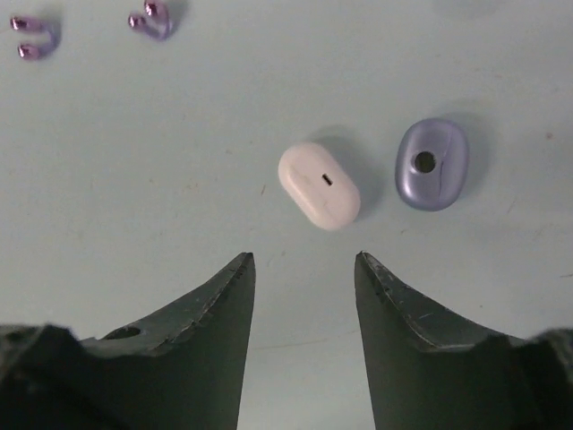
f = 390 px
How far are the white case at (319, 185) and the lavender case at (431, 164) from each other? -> Roughly 7.7 cm
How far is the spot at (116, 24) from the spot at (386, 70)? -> Roughly 20.1 cm
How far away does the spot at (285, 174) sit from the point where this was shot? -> Roughly 26.6 cm
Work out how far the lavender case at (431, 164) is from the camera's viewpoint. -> Roughly 25.4 cm
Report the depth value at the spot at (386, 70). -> Roughly 27.6 cm
